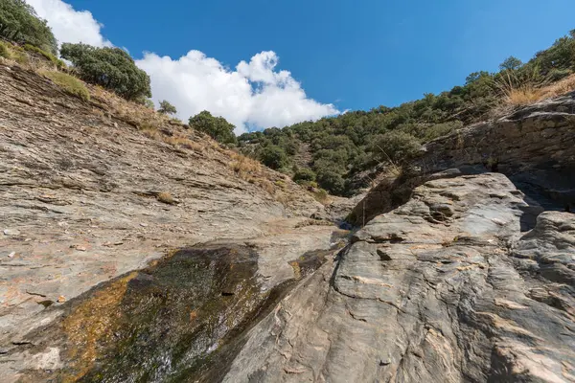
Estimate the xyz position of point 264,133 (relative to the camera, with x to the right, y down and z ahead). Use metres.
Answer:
(-5.07, -12.52, 47.94)

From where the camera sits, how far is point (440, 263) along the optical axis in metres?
2.67

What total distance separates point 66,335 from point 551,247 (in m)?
5.60

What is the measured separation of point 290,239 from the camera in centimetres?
686

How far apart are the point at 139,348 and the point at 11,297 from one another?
6.21 feet

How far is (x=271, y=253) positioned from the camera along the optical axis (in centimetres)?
569

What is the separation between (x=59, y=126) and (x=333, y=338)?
9369 millimetres

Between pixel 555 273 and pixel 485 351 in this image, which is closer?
pixel 485 351

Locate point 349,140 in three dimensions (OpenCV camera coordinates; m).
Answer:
(10.87, -9.02, 39.06)

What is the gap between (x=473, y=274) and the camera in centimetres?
234

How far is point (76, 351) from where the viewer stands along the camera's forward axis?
2717 mm

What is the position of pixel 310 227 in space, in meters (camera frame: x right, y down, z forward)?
(1.00, 1.53, 9.43)

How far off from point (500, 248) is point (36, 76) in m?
13.0

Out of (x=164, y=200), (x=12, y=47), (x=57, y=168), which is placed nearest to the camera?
(x=57, y=168)

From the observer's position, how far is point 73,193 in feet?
18.3

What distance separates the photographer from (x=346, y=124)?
46.4 metres

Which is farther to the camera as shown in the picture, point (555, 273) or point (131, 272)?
point (131, 272)

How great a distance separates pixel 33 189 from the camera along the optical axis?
498 cm

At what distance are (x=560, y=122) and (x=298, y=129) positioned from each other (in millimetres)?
45710

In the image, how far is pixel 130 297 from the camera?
11.8ft

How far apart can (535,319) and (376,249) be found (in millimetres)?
1764

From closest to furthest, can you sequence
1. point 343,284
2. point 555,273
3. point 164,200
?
point 555,273 < point 343,284 < point 164,200

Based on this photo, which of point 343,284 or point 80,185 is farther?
point 80,185
